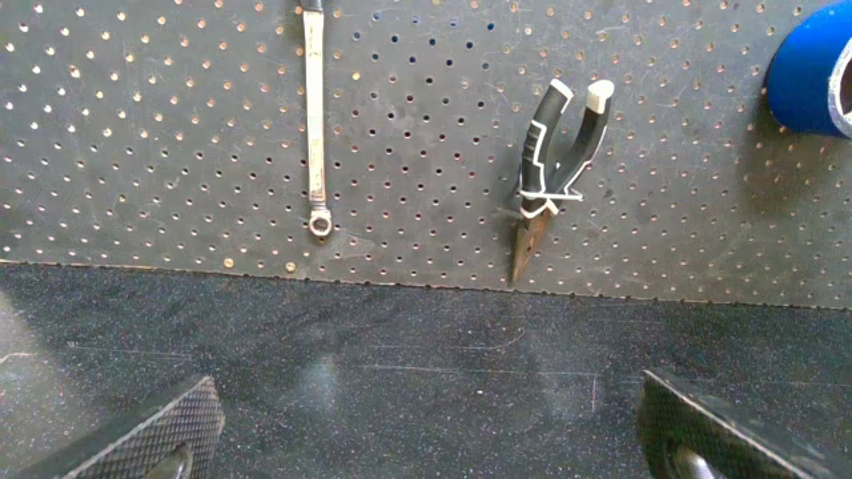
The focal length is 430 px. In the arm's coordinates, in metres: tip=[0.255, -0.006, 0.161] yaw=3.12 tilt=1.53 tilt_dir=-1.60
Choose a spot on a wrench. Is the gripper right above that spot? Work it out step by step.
Wrench: pixel (312, 39)
Spot straight below the gripper: below the image
Gap right in the image ≈ -0.091 m
Gap up in the image ≈ 0.247 m
Image right, in the arm's axes = (cos(yaw), sin(yaw)) = (cos(3.12), sin(3.12)) = (-1.000, 0.022)
Image up, in the arm's axes = (-sin(yaw), cos(yaw)) = (-0.022, -1.000)
Move = gap right × image right + gap up × image up = -0.091 × (-1.000, 0.022) + 0.247 × (-0.022, -1.000) = (0.086, -0.249) m
Goal = tip + move = (0.255, -0.006) + (0.086, -0.249) = (0.341, -0.255) m
Distance to move = √(0.086² + (-0.249)²) = 0.263 m
Lined up (within 0.02 m)? 0.263 ≥ 0.02, so no
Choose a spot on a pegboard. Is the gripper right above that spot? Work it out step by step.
Pegboard: pixel (155, 141)
Spot straight below the gripper: below the image
Gap right in the image ≈ -0.212 m
Gap up in the image ≈ 0.241 m
Image right, in the arm's axes = (cos(yaw), sin(yaw)) = (cos(3.12), sin(3.12)) = (-1.000, 0.022)
Image up, in the arm's axes = (-sin(yaw), cos(yaw)) = (-0.022, -1.000)
Move = gap right × image right + gap up × image up = -0.212 × (-1.000, 0.022) + 0.241 × (-0.022, -1.000) = (0.207, -0.246) m
Goal = tip + move = (0.255, -0.006) + (0.207, -0.246) = (0.462, -0.252) m
Distance to move = √(0.207² + (-0.246)²) = 0.322 m
Lined up (within 0.02 m)? 0.322 ≥ 0.02, so no
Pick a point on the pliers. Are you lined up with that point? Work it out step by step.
Pliers: pixel (563, 172)
Spot straight below the gripper: below the image
Gap right in the image ≈ 0.095 m
Gap up in the image ≈ 0.238 m
Image right, in the arm's axes = (cos(yaw), sin(yaw)) = (cos(3.12), sin(3.12)) = (-1.000, 0.022)
Image up, in the arm's axes = (-sin(yaw), cos(yaw)) = (-0.022, -1.000)
Move = gap right × image right + gap up × image up = 0.095 × (-1.000, 0.022) + 0.238 × (-0.022, -1.000) = (-0.100, -0.236) m
Goal = tip + move = (0.255, -0.006) + (-0.100, -0.236) = (0.155, -0.242) m
Distance to move = √((-0.100)² + (-0.236)²) = 0.256 m
Lined up (within 0.02 m)? 0.256 ≥ 0.02, so no
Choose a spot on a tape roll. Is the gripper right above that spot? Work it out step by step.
Tape roll: pixel (808, 77)
Spot straight below the gripper: below the image
Gap right in the image ≈ 0.237 m
Gap up in the image ≈ 0.245 m
Image right, in the arm's axes = (cos(yaw), sin(yaw)) = (cos(3.12), sin(3.12)) = (-1.000, 0.022)
Image up, in the arm's axes = (-sin(yaw), cos(yaw)) = (-0.022, -1.000)
Move = gap right × image right + gap up × image up = 0.237 × (-1.000, 0.022) + 0.245 × (-0.022, -1.000) = (-0.242, -0.240) m
Goal = tip + move = (0.255, -0.006) + (-0.242, -0.240) = (0.013, -0.246) m
Distance to move = √((-0.242)² + (-0.240)²) = 0.341 m
Lined up (within 0.02 m)? 0.341 ≥ 0.02, so no
